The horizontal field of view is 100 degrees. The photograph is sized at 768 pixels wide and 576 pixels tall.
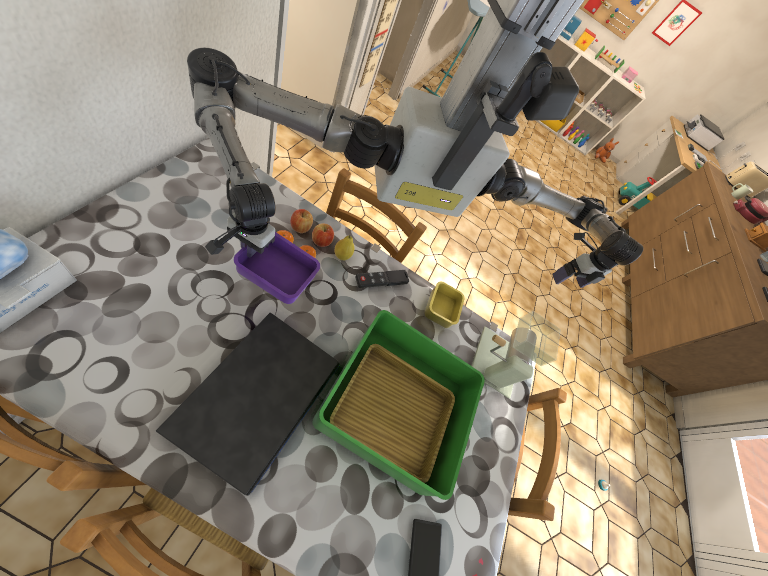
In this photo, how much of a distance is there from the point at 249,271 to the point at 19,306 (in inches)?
20.04

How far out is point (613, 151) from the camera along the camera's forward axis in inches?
176.88

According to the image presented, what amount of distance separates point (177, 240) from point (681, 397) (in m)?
3.50

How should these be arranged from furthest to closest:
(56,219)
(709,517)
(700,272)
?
(700,272) > (709,517) > (56,219)

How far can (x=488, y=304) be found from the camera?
7.768ft

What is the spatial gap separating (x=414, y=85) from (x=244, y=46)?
292.9 centimetres

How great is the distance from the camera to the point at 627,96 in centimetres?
401.4

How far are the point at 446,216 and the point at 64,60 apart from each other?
2323mm

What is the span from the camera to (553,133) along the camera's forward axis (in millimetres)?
4289

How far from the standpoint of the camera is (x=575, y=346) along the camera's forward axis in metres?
2.48

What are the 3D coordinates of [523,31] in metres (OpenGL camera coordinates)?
(0.281, 0.516, -0.651)

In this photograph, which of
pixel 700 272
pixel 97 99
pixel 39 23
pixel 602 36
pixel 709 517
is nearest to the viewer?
pixel 39 23

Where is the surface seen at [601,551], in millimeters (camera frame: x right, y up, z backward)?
(1195, -1447, -1777)

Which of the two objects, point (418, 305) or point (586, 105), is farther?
point (586, 105)

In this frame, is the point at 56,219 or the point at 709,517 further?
the point at 709,517

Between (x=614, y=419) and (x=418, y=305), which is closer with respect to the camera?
(x=418, y=305)

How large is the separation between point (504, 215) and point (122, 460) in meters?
3.02

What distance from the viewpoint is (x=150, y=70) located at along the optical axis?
875 millimetres

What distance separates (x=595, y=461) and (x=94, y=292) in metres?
2.64

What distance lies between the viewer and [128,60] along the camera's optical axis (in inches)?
31.92

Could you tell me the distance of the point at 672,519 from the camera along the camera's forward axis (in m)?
2.04

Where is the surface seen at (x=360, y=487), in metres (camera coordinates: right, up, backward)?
(-0.061, -0.514, -0.834)

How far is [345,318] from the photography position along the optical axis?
1050 mm
